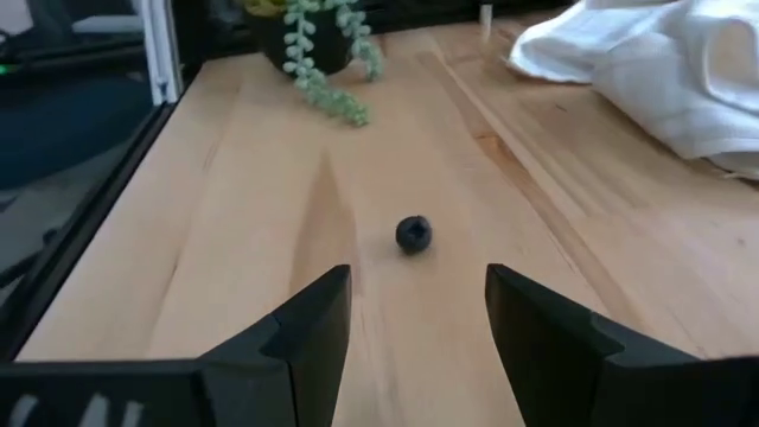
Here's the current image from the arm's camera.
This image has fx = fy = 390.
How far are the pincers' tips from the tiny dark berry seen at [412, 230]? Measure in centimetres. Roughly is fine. It measures 5 centimeters.
